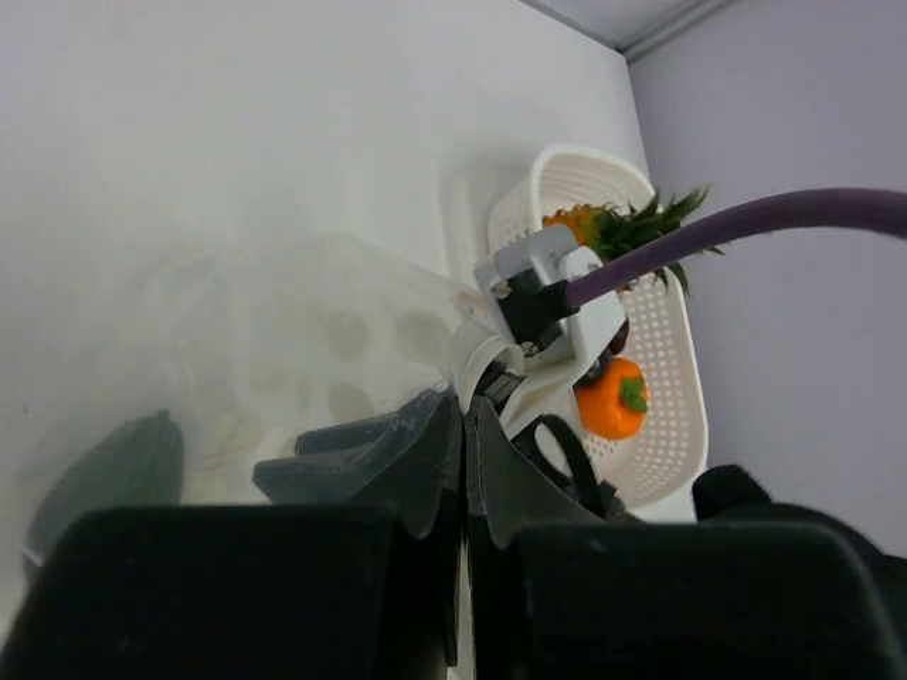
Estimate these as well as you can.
Is the orange fruit located at <612, 404> less than 20 cm wide from edge to edge?
=> Yes
Which way, right or left, should the white basket located at <654, 463> be shifted to be centred horizontally in the image?
=> left
Which way must the orange fruit located at <612, 404> move to be centred horizontally in the photo, right or left?
=> left
